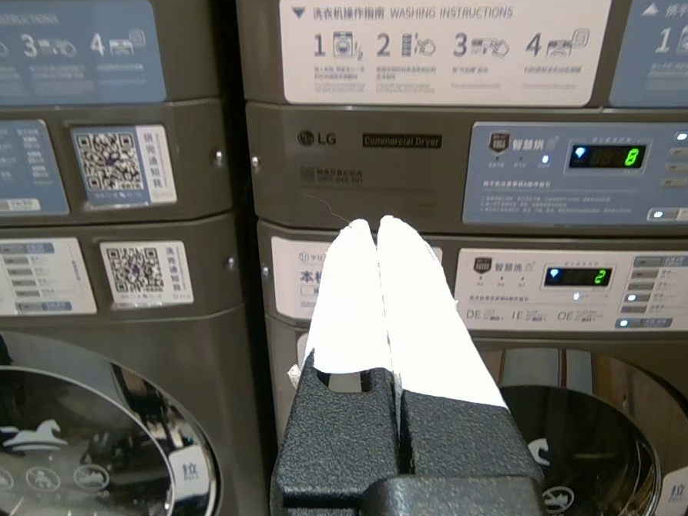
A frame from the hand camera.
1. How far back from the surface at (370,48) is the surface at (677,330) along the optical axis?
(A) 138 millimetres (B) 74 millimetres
(A)
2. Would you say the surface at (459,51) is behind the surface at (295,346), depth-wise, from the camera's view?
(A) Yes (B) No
(B)
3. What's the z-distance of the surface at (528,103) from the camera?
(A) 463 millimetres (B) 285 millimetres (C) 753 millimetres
(A)
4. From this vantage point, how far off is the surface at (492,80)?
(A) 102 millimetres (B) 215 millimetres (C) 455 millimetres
(C)
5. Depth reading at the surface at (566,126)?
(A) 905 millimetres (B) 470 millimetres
(B)
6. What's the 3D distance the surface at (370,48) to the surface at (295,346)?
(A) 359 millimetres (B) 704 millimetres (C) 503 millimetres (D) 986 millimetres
(A)
